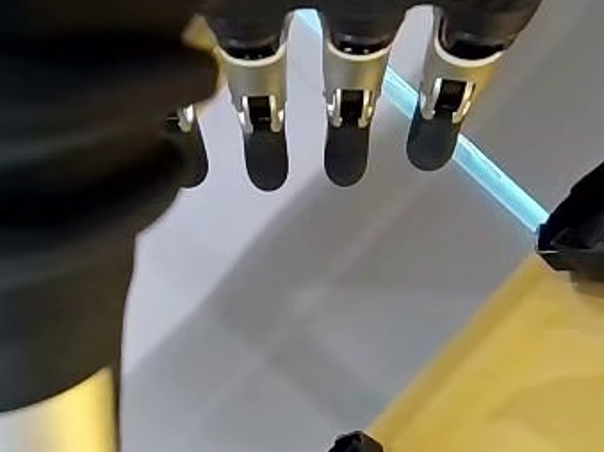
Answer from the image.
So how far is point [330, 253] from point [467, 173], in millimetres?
208mm
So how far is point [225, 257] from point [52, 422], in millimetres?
728mm
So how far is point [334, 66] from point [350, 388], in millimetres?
645mm
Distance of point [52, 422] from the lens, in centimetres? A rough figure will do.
7cm
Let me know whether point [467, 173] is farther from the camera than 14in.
Yes
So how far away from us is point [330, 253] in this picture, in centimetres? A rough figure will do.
76cm
